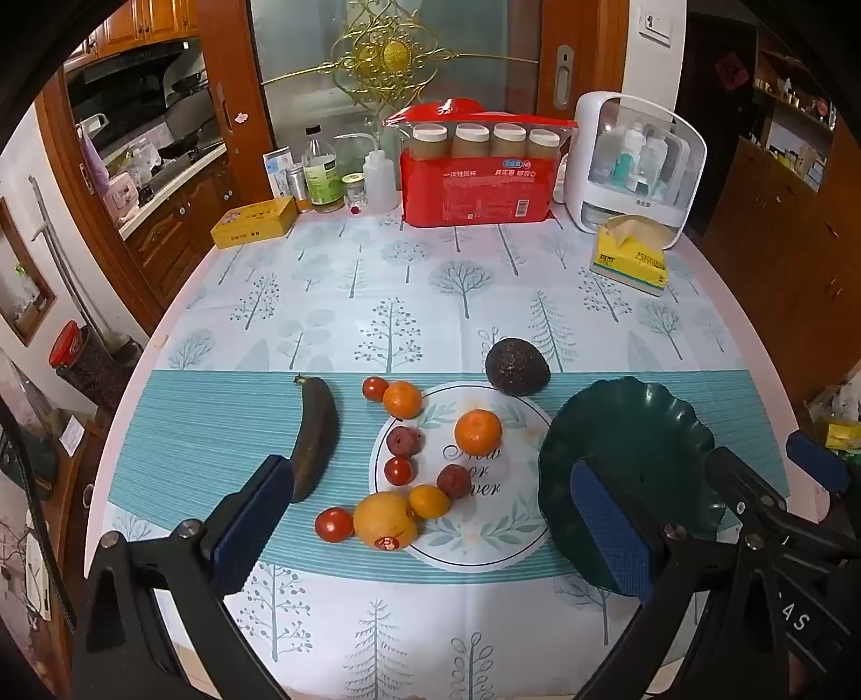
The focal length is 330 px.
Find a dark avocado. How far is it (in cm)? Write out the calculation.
Position in the image: (515, 365)
Endpoints: (517, 338), (517, 395)
Apparent size = 395 - 338 = 57 px
Physical size ≈ 5.9 cm
Depth = focal length · physical size / apparent size = 330 · 5.9 / 57 = 34.2 cm
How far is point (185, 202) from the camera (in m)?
1.148
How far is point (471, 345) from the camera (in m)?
0.399
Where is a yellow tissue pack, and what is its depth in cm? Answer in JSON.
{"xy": [629, 244], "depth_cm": 43.4}
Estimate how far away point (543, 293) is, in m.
0.453
